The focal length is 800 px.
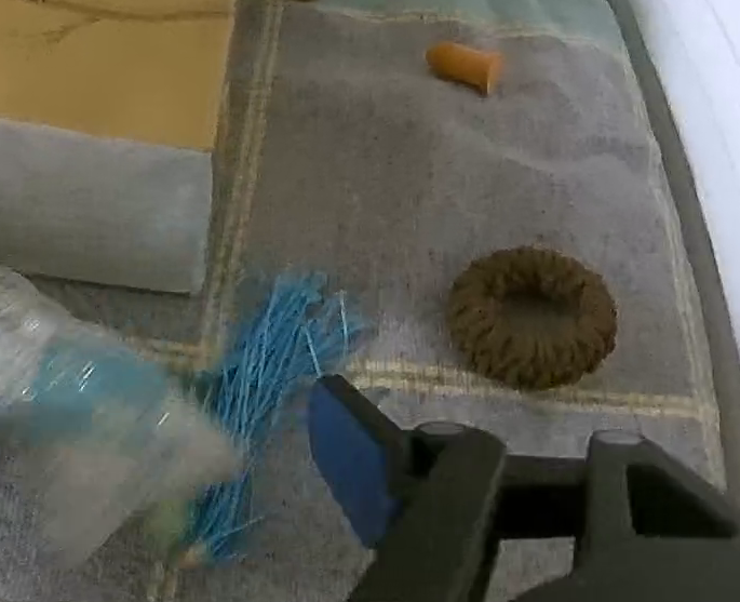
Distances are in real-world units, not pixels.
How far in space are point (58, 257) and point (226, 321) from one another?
0.155 ft

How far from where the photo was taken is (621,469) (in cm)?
9.1

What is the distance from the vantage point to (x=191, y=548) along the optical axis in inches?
6.97

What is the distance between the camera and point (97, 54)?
176mm

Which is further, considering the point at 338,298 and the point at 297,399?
the point at 338,298

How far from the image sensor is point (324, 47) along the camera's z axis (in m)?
0.280

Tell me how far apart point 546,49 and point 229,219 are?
0.150m

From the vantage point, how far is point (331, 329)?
0.214m

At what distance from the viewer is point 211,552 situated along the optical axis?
0.582 ft

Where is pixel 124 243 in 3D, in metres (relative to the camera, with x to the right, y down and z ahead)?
(-0.060, -0.014, 0.193)

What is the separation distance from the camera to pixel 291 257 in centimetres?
22.6

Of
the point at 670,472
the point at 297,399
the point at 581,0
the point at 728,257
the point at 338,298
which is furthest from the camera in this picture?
the point at 581,0

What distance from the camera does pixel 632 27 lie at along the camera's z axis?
1.157 ft

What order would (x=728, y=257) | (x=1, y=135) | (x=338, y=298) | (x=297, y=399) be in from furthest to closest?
(x=728, y=257) → (x=338, y=298) → (x=297, y=399) → (x=1, y=135)

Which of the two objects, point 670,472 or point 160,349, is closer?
point 670,472

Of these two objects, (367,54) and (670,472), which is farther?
(367,54)

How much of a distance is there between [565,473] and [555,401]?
12.7cm

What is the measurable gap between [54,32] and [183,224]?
57 millimetres

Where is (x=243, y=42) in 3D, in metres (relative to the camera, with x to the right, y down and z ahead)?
(-0.043, -0.091, 0.273)

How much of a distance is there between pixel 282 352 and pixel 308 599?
0.064 metres

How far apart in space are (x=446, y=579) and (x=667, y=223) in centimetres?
22.7

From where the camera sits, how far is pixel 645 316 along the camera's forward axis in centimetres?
24.3

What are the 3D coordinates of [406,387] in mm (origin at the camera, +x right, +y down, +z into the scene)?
(10, 22, 211)
